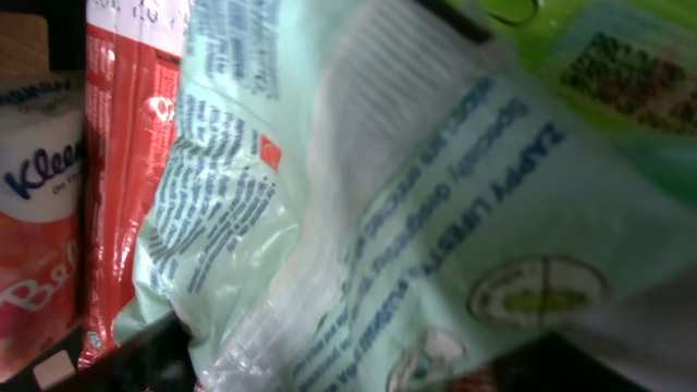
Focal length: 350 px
**Question:** the depth at the spot at (295, 61)? Reply in plain English.
**Answer:** It's about 0.074 metres away.

**Question:** From this vantage point, how far off is the spot at (655, 192)? Reply in plain English.
**Answer:** Close to 0.071 metres.

**Question:** Distance from the spot at (295, 61) to the spot at (547, 89)? Reply in plain English.
**Answer:** About 0.051 metres, straight-line.

**Question:** What's the range from the camera to the spot at (547, 89)? Reply in plain English.
**Answer:** I'd estimate 0.070 metres.

